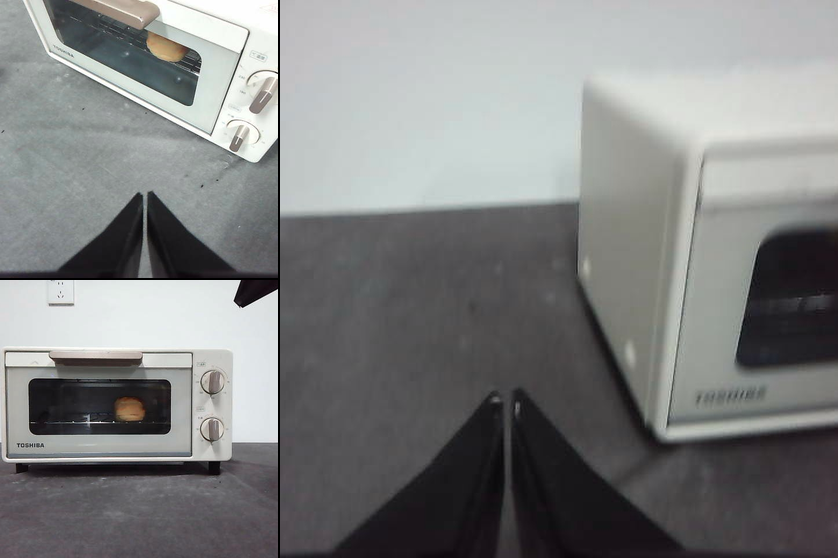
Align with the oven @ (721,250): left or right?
Right
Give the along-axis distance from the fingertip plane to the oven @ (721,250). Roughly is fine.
Approx. 124mm
